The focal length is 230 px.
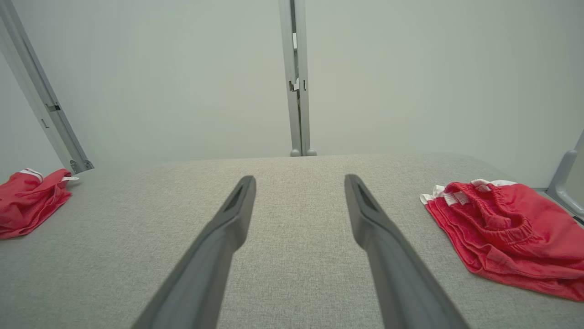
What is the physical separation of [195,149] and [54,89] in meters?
0.632

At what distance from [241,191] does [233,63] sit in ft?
2.637

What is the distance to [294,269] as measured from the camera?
267mm

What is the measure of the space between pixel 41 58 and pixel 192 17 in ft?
2.186

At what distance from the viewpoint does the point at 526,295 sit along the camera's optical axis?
0.218 meters

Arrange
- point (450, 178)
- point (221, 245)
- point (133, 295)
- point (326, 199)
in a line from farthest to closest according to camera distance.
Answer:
1. point (450, 178)
2. point (326, 199)
3. point (133, 295)
4. point (221, 245)

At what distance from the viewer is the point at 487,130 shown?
0.799 m

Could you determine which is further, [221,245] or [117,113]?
[117,113]

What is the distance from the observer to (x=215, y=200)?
0.396 m

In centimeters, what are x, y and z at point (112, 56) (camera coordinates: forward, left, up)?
(80.9, 66.4, 40.0)

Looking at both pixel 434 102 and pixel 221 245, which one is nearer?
pixel 221 245

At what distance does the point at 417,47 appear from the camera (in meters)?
0.708

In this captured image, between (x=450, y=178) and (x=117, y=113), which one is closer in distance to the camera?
(x=450, y=178)

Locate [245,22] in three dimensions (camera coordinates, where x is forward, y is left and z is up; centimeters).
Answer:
(72.9, 14.8, 46.5)

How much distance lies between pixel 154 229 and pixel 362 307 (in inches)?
12.17

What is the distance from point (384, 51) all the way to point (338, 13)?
190 millimetres

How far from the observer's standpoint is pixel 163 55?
0.796 metres

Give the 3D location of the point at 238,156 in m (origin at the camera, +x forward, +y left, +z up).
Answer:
(0.958, 0.221, 0.033)

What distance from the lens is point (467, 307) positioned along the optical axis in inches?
8.51

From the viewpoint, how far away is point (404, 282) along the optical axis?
0.061m

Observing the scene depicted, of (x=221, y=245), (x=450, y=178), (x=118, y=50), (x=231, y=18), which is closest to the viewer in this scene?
(x=221, y=245)

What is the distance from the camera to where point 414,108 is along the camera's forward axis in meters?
0.795

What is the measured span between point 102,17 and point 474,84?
1.303m
